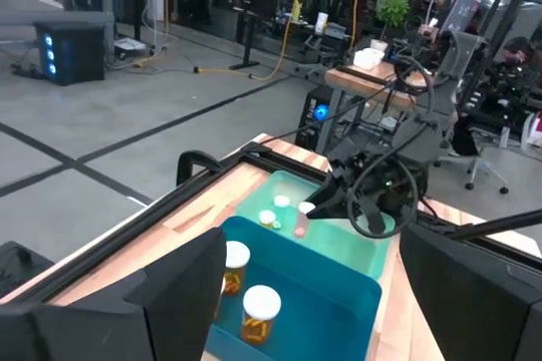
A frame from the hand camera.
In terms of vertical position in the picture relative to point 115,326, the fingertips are further up.
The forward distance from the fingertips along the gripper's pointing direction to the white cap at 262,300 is 230mm.
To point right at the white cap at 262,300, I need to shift 35mm to the left and 216mm down.
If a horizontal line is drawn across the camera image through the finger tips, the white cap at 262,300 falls below it.
